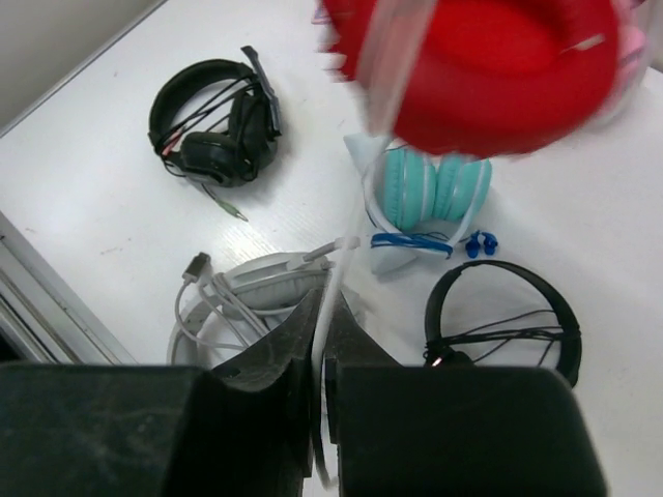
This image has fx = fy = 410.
From the camera's view, a person staring at the red headphones @ [512, 72] hears 'look at the small black on-ear headphones @ [229, 157]'. Which way do they turn, left or right? -> Left.
If a grayscale depth render shows close things white and distant things black, which would be whiter, the red headphones @ [512, 72] or the small black on-ear headphones @ [229, 157]? -> The red headphones.
If the small black on-ear headphones @ [229, 157] were perfectly sharp in this shot, would any blur on the red headphones @ [512, 72] come from it being behind the focus or in front of the focus? -> In front of the focus.
Reading the scene left to right like a line of text, which comes first, the small black on-ear headphones @ [229, 157] or the red headphones @ [512, 72]? -> The small black on-ear headphones.
